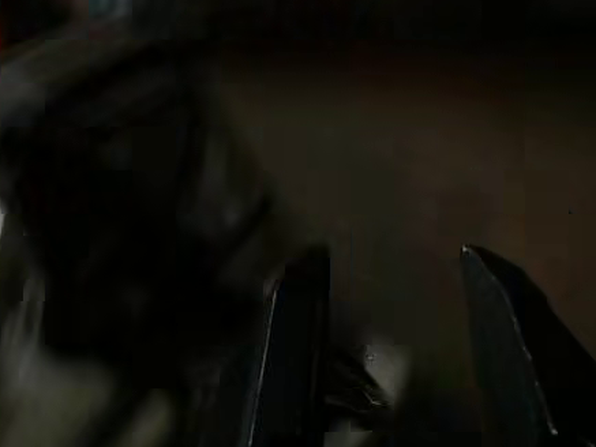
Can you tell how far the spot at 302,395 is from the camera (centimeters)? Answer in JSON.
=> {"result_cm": 7.2}
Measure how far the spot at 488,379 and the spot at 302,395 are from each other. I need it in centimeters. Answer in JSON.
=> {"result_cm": 3.3}
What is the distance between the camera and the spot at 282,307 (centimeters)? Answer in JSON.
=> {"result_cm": 8.5}
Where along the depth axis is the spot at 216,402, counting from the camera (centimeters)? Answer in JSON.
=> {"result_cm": 7.3}
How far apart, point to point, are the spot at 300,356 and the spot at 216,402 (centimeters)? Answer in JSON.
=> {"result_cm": 1.2}
